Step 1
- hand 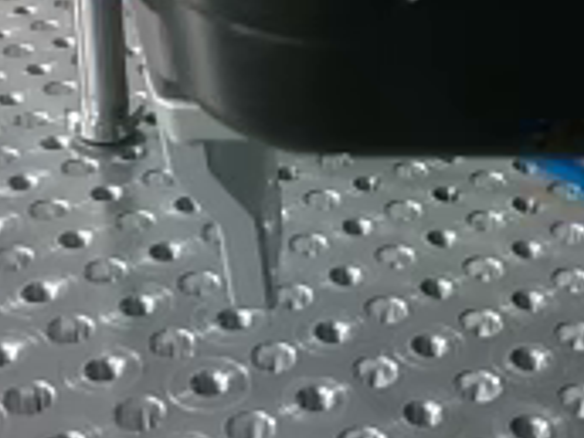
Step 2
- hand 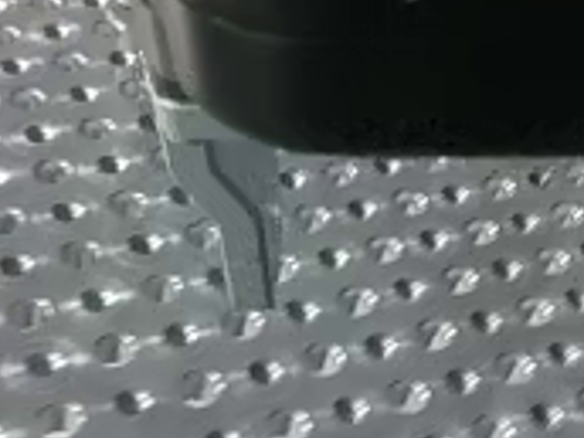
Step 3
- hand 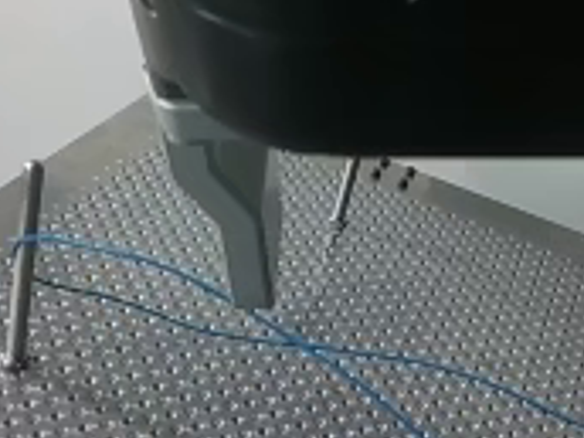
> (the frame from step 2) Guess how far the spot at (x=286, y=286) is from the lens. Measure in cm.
24.0 cm.
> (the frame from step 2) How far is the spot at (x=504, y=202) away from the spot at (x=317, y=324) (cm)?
7.2 cm.
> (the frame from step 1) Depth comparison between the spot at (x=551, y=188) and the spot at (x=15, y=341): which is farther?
The spot at (x=551, y=188).
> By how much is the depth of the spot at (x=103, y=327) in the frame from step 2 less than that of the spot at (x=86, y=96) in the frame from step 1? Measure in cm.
4.2 cm.
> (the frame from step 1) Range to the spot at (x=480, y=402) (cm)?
19.2 cm.
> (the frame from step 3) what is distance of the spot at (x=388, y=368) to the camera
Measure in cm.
78.5 cm.
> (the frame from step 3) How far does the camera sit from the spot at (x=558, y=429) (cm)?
76.5 cm.
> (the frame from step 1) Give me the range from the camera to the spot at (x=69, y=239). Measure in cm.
23.5 cm.
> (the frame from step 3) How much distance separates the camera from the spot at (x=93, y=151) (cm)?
96.9 cm.
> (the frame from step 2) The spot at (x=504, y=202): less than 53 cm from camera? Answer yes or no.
Yes.
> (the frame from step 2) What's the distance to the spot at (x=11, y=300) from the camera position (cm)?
22.5 cm.
